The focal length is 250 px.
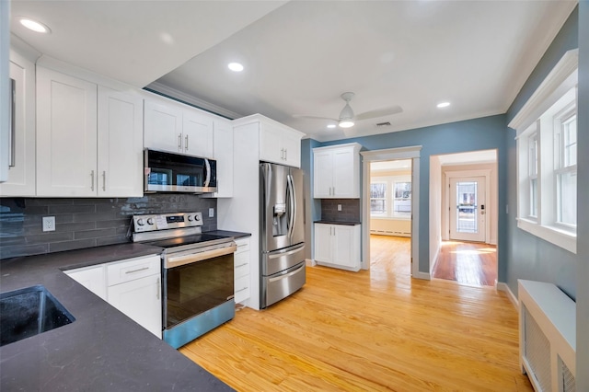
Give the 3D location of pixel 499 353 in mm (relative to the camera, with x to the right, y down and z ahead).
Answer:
(1748, 1347, 2168)

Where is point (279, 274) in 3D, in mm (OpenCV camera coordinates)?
(-189, 982, 3170)

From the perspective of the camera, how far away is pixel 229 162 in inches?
124

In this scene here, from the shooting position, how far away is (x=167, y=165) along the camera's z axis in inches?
96.0

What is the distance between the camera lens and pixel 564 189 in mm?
2041

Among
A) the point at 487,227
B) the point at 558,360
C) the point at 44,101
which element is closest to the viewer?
the point at 558,360

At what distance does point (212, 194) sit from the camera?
2.96 m

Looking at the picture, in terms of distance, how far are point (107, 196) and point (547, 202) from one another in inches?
146

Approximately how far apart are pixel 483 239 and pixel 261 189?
724 centimetres

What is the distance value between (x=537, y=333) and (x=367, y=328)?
4.45 ft

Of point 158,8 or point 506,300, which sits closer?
point 158,8

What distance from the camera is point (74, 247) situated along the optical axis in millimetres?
2129

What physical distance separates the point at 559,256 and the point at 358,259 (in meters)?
2.93

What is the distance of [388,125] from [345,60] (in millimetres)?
2268

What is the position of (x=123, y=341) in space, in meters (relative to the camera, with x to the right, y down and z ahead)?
(-0.51, 0.43, 0.76)

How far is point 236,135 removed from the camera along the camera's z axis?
3156mm

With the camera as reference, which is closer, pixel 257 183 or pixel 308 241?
pixel 257 183

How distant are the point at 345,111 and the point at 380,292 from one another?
2494 mm

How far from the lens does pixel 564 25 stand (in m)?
1.78

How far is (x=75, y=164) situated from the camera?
1.93 meters

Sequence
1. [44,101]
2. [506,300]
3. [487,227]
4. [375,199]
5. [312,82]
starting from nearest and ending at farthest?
[44,101]
[312,82]
[506,300]
[487,227]
[375,199]

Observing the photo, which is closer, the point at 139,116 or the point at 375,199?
the point at 139,116

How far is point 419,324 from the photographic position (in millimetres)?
2684
